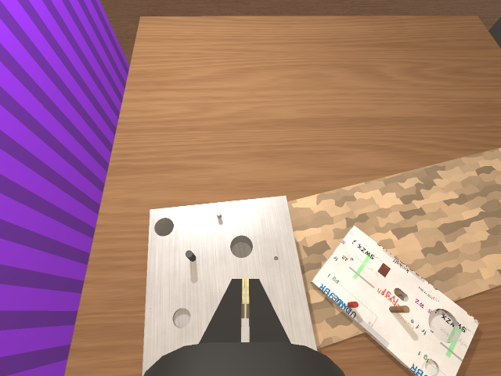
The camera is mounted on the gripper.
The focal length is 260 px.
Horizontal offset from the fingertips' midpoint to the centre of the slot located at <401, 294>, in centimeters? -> 21.6 cm.
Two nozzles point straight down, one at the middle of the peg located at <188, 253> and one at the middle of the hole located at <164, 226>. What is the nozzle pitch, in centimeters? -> 5.5 cm.
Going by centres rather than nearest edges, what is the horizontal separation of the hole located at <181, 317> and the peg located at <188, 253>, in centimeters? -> 6.4 cm.
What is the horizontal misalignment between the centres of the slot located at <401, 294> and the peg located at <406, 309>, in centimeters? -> 2.5 cm.
